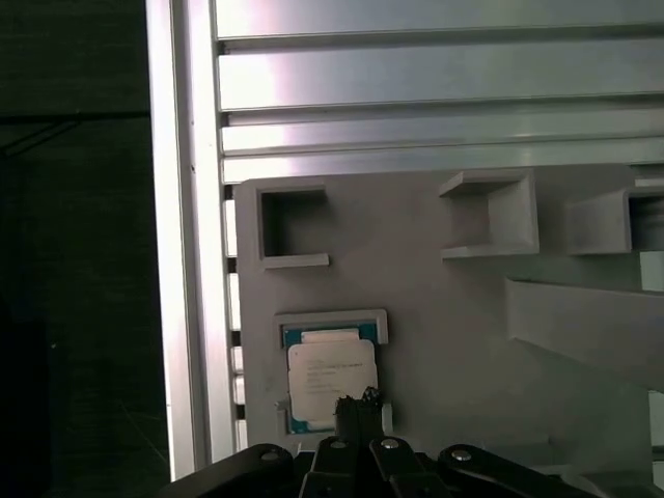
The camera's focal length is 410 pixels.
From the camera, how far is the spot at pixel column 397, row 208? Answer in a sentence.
It's 21.9 cm away.
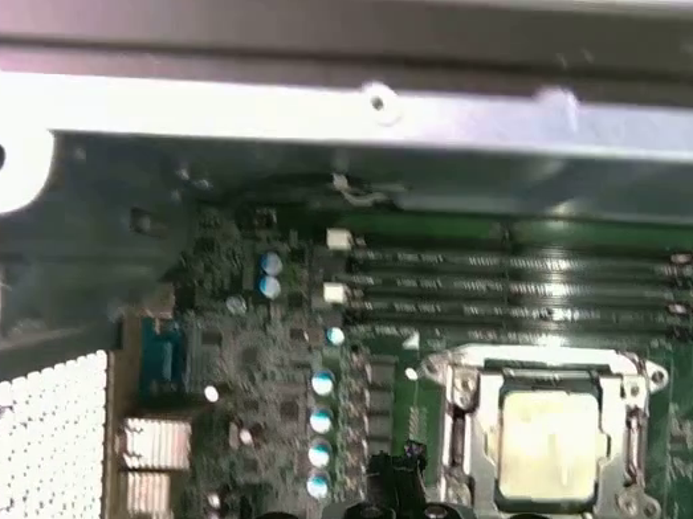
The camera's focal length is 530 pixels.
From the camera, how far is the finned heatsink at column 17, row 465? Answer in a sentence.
It's 13.3 cm away.
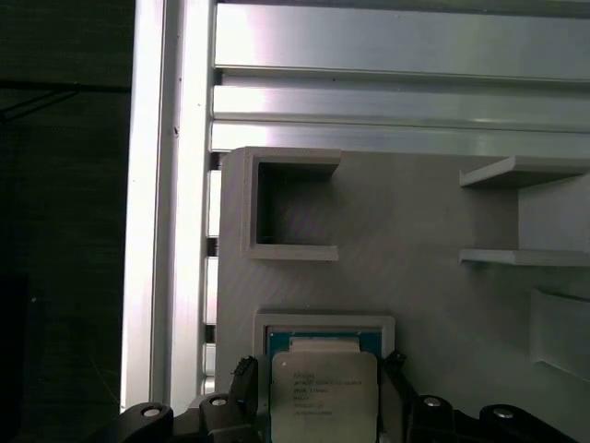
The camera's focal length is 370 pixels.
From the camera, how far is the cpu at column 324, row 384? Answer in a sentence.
It's 14.3 cm away.
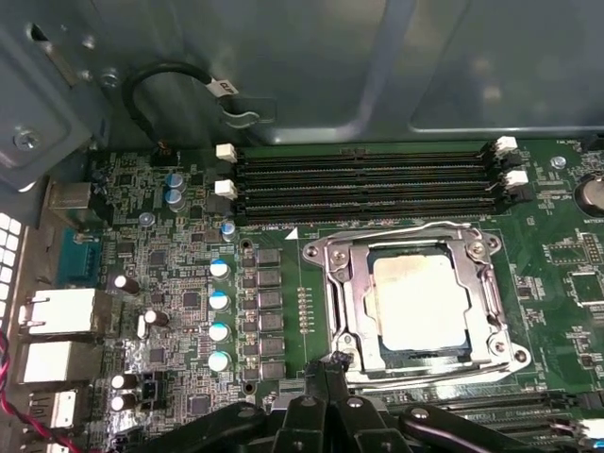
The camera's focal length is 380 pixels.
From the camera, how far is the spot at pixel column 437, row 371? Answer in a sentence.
It's 16.9 cm away.
